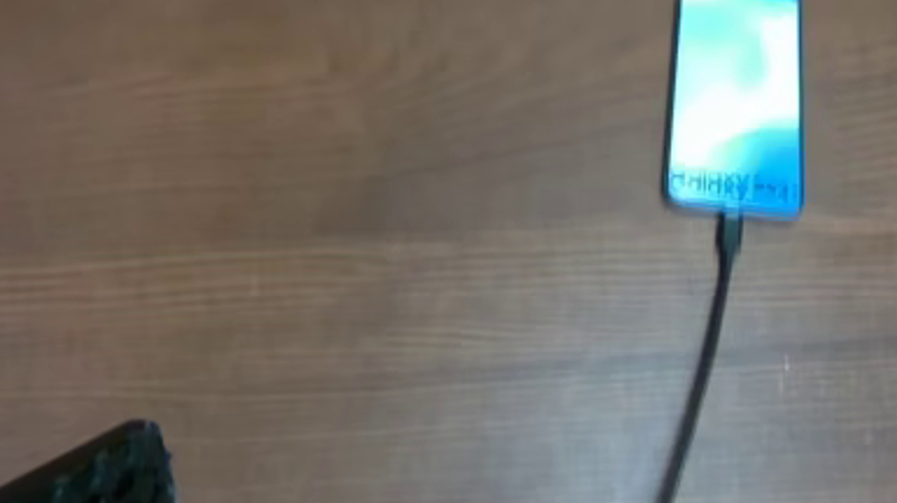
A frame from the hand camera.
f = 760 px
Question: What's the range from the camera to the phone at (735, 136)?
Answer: I'd say 426mm.

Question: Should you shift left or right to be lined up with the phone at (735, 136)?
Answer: For the phone at (735, 136), it's right.

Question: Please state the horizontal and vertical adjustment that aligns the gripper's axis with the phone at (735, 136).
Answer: You'd move 110mm to the right and 86mm down.

